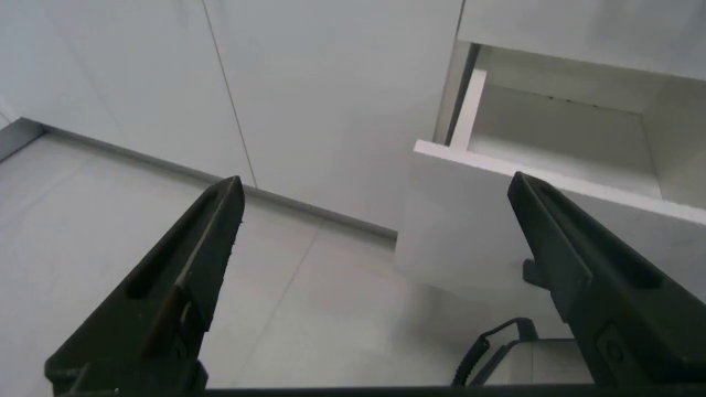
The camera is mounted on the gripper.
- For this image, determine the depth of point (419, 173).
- 34.7 centimeters
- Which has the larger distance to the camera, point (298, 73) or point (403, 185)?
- Point (403, 185)
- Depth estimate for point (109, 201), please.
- 92.0 centimeters
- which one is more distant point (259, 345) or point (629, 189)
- Point (259, 345)
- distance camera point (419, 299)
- 75.1 centimeters
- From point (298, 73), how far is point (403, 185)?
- 26.1 centimeters
